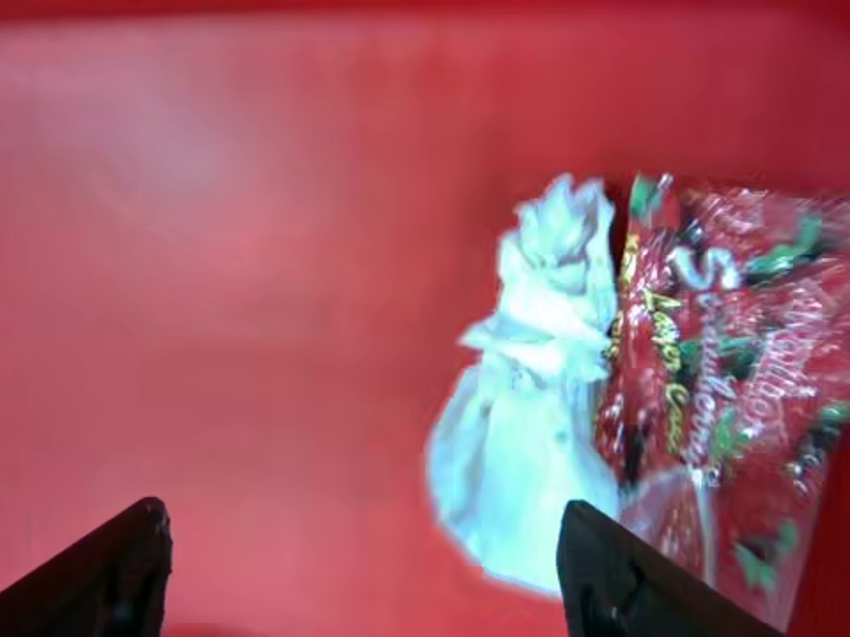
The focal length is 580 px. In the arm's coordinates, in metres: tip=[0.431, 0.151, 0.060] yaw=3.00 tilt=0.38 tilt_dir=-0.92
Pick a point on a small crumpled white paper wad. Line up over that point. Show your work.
Small crumpled white paper wad: pixel (528, 425)
Where the gripper would land: (429, 408)
Gap right in the image: about 0.026 m
Gap up in the image: about 0.011 m, after correcting for the viewing angle (in raw pixels, the point is below the landing spot)
Image right, in the arm's axes = (cos(yaw), sin(yaw)) = (cos(3.00), sin(3.00)) = (-0.990, 0.141)
Image up, in the arm's axes = (-sin(yaw), cos(yaw)) = (-0.141, -0.990)
Move = gap right * image right + gap up * image up = 0.026 * (-0.990, 0.141) + 0.011 * (-0.141, -0.990) = (-0.027, -0.007) m
New position = tip + move = (0.431, 0.151) + (-0.027, -0.007) = (0.404, 0.144) m
Length of the move = sqrt((-0.027)^2 + (-0.007)^2) = 0.028 m
Lined up before the move (within 0.02 m)? 0.028 >= 0.02, so no
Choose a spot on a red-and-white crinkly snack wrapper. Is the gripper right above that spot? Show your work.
Red-and-white crinkly snack wrapper: pixel (723, 337)
Where the gripper would land: (429, 408)
Gap right in the image: about 0.065 m
Gap up in the image: about 0.026 m
Image right, in the arm's axes = (cos(yaw), sin(yaw)) = (cos(3.00), sin(3.00)) = (-0.990, 0.141)
Image up, in the arm's axes = (-sin(yaw), cos(yaw)) = (-0.141, -0.990)
Move = gap right * image right + gap up * image up = 0.065 * (-0.990, 0.141) + 0.026 * (-0.141, -0.990) = (-0.068, -0.017) m
New position = tip + move = (0.431, 0.151) + (-0.068, -0.017) = (0.363, 0.134) m
Length of the move = sqrt((-0.068)^2 + (-0.017)^2) = 0.070 m
Lined up (within 0.02 m)? 0.070 >= 0.02, so no
